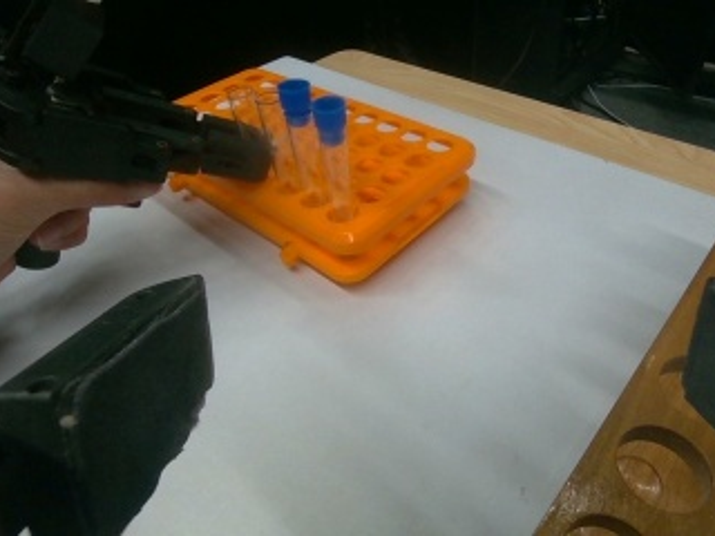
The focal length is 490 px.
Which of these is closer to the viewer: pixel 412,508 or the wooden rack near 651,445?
The wooden rack near 651,445
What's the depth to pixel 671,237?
Roughly 29.2cm
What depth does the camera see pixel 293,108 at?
Roughly 24.1cm
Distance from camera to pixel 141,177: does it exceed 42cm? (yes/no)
No
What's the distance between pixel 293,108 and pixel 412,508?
Roughly 19.1cm
